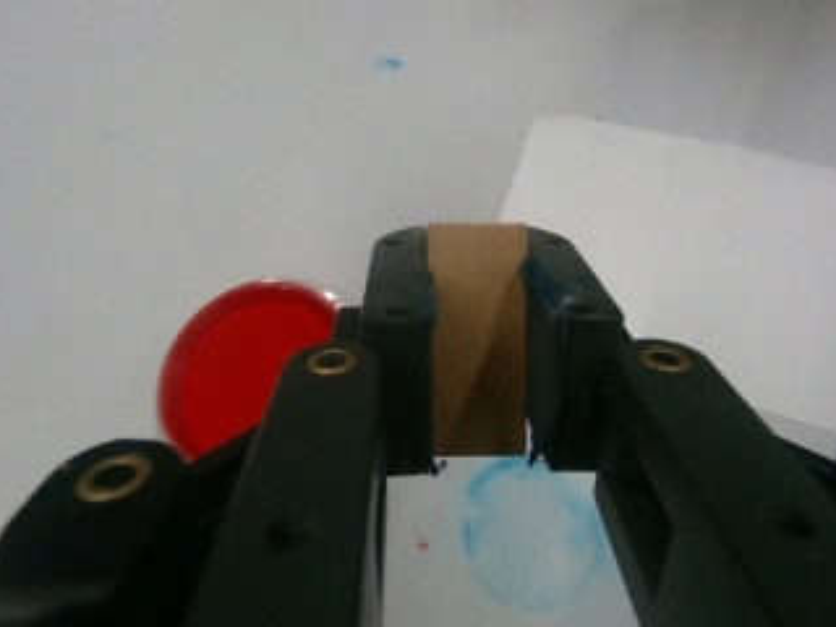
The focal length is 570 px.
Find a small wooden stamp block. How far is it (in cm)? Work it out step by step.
Pixel: (479, 330)
Opposite edges: (478, 225), (478, 453)
Span in the image = 453 − 225 = 228 px
Actual span ≈ 3.8 cm
Depth = focal length × actual span / span in the image = 570 × 3.8 / 228 = 9.5 cm
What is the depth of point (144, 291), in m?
0.236
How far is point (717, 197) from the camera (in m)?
0.224
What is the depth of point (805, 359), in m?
0.200
